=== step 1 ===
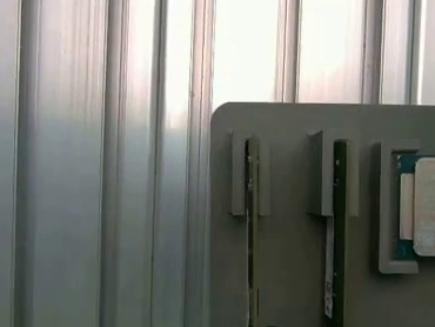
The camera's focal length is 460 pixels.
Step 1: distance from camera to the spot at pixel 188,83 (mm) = 219
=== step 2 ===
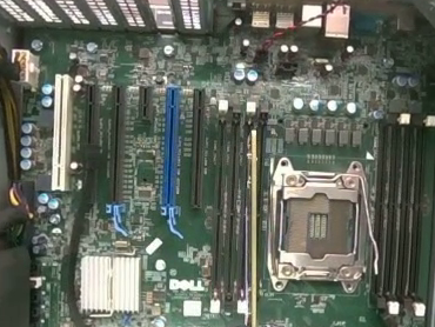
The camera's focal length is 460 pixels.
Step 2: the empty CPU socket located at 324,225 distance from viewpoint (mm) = 354
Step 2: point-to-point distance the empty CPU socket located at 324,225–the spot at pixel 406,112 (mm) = 109
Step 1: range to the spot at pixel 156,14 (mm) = 222
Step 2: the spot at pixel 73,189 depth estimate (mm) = 357
